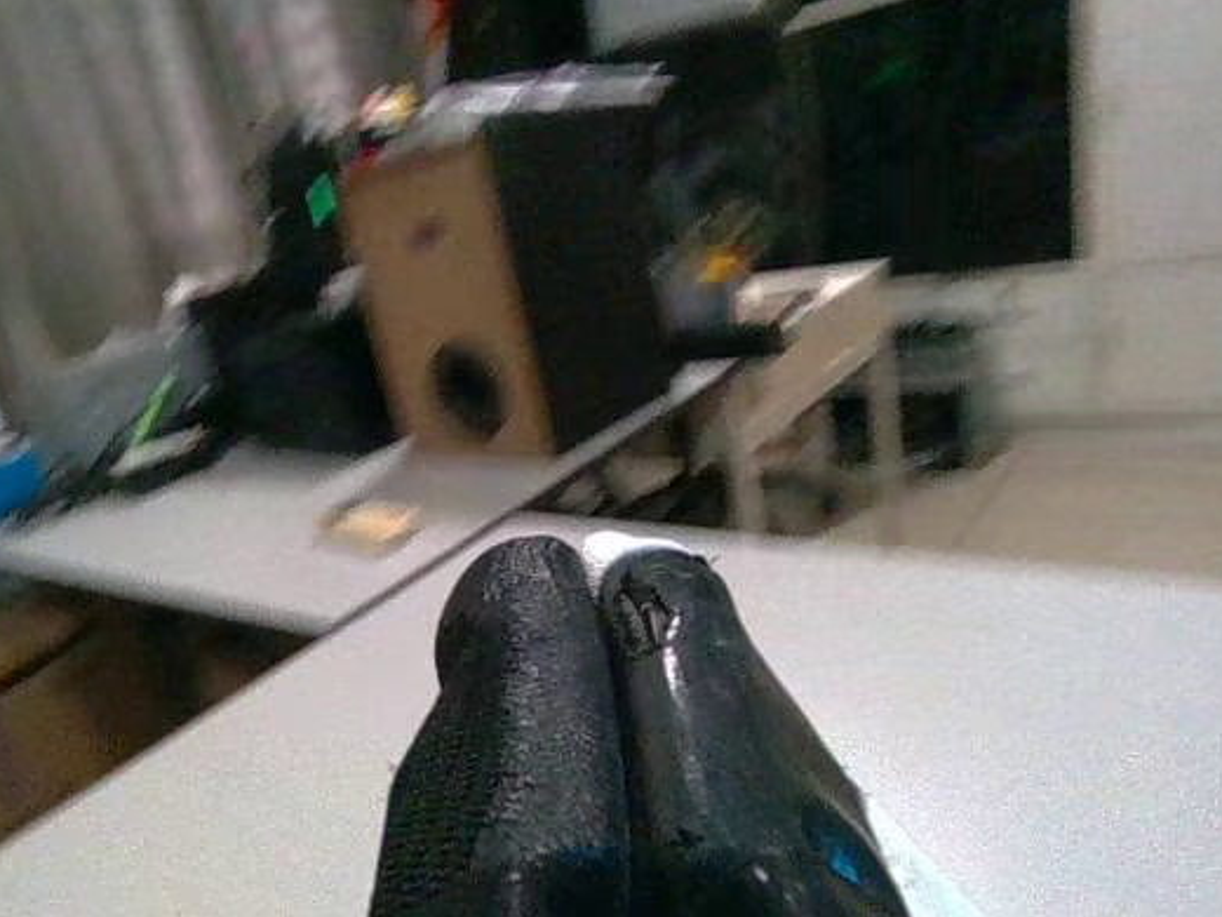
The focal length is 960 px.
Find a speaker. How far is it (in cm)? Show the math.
Location: (504, 243)
Edges: (489, 118), (522, 453)
Size in the image = sqrt((522 - 489)^2 + (453 - 118)^2) = 337 px
True size: about 33.1 cm
Depth = focal length * true size / size in the image = 960 * 33.1 / 337 = 94.3 cm
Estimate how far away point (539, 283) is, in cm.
95.5
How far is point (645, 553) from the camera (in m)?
0.090
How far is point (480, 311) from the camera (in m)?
0.979
